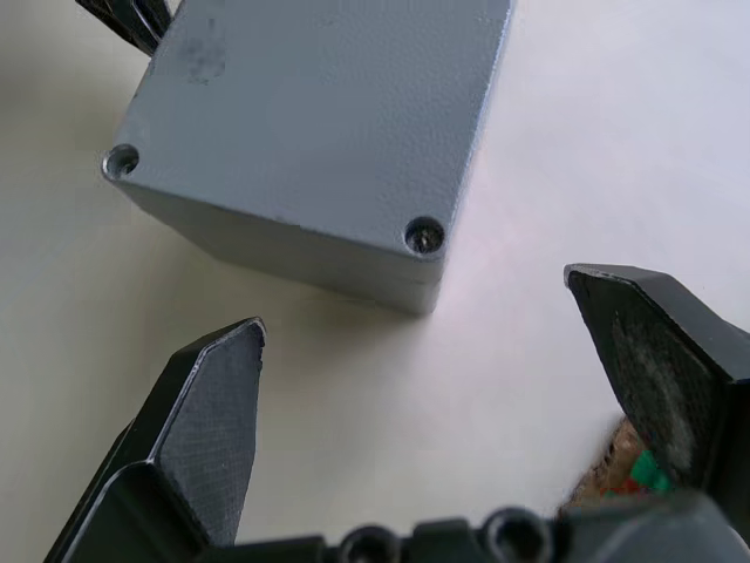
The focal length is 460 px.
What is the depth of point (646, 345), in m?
0.074
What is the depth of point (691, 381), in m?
0.063
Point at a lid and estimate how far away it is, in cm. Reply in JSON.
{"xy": [321, 116], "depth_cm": 8.8}
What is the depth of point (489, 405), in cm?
11.9
